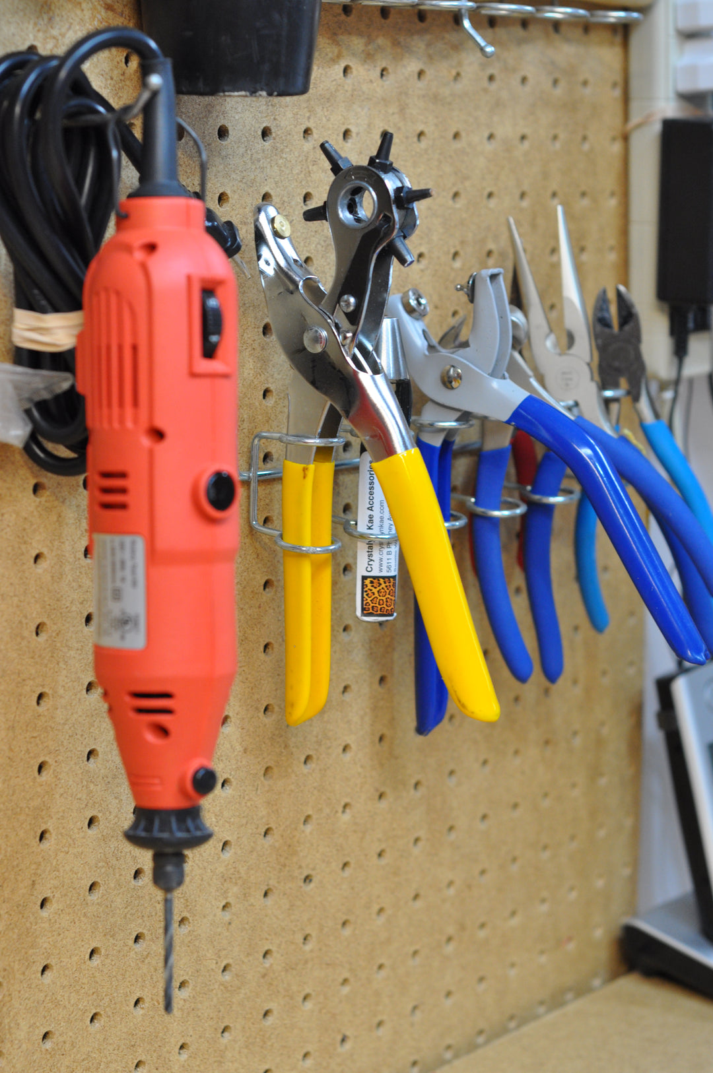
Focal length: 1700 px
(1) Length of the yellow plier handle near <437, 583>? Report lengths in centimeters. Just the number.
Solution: 10.0
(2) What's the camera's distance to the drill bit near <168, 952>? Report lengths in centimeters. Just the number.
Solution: 56.8
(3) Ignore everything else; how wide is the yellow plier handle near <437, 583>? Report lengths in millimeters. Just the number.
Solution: 17
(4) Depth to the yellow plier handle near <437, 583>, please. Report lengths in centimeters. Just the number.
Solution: 60.9
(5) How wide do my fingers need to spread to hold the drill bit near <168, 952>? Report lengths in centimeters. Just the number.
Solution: 0.3
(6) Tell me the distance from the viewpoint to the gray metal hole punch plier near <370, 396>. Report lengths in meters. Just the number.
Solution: 0.626
